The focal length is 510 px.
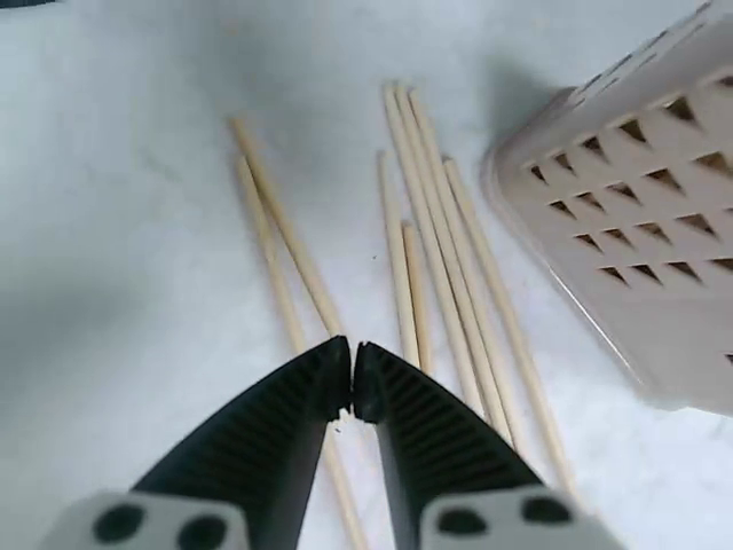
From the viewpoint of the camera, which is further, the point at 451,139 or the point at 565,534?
the point at 451,139

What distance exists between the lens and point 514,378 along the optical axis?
0.226m

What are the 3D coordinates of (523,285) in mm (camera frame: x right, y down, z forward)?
(65, 5, 227)

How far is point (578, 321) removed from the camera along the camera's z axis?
0.767ft

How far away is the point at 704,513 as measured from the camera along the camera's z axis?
0.248m

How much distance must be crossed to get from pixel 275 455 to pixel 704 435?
24.1 cm

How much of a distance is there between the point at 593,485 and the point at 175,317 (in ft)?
0.628

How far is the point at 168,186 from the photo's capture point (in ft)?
0.622

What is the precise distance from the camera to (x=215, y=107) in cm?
19.4

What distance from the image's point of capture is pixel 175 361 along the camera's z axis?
18.8 cm

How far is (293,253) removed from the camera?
201 millimetres

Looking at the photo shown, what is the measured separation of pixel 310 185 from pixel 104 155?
0.073 meters

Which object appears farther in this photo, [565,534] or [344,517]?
[344,517]

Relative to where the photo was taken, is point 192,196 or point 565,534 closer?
point 565,534

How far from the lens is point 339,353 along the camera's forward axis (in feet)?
0.420

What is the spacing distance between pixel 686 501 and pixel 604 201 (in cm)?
16.5

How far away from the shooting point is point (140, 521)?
0.073m

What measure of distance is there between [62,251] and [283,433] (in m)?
0.129

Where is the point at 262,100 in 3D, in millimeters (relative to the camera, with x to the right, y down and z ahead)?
(-44, -67, 198)

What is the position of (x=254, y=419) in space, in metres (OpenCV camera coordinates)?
(-0.024, 0.028, 0.101)

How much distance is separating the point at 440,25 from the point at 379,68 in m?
0.035
